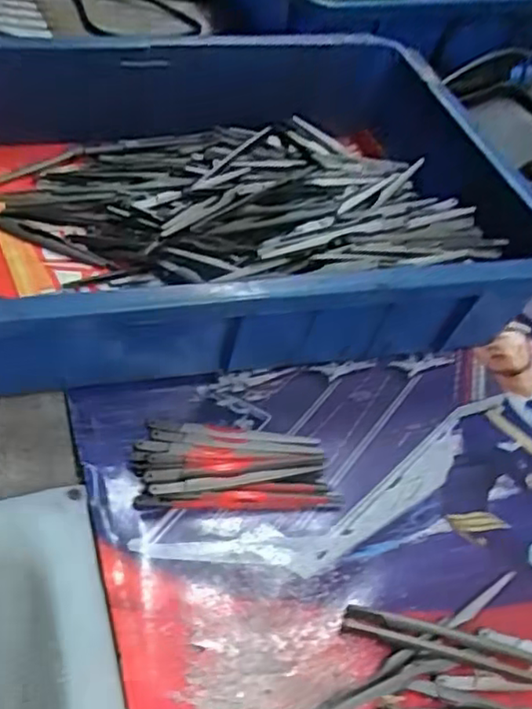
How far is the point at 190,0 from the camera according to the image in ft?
2.699

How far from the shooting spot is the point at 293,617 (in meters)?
0.303

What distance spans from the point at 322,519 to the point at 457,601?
0.264 ft

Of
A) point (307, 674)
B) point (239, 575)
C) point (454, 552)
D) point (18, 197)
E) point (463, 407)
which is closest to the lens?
point (307, 674)

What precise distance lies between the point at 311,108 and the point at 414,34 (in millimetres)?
139

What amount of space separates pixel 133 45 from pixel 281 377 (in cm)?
29.0

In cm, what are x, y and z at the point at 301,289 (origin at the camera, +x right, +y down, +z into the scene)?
(1.6, -3.1, 36.9)

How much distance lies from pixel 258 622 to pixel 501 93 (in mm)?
567

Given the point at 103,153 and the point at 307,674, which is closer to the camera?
the point at 307,674

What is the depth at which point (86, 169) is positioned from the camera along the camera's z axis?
523 mm

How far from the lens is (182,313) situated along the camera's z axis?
0.341m

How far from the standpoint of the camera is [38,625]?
260 millimetres

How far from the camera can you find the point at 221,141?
553 millimetres

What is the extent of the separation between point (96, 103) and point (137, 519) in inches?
14.66

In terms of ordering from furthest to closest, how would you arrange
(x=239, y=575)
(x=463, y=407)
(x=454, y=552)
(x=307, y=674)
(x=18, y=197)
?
(x=18, y=197) > (x=463, y=407) > (x=454, y=552) > (x=239, y=575) > (x=307, y=674)

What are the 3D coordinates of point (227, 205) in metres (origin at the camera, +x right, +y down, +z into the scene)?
(-0.031, -0.097, 0.482)

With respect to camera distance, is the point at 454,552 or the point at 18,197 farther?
the point at 18,197

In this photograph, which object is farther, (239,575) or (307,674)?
(239,575)

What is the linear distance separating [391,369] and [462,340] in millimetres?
48

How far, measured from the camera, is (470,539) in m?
0.368

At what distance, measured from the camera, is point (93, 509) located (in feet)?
1.037

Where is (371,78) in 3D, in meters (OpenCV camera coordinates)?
(0.077, -0.214, 0.618)

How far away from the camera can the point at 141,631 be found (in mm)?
276
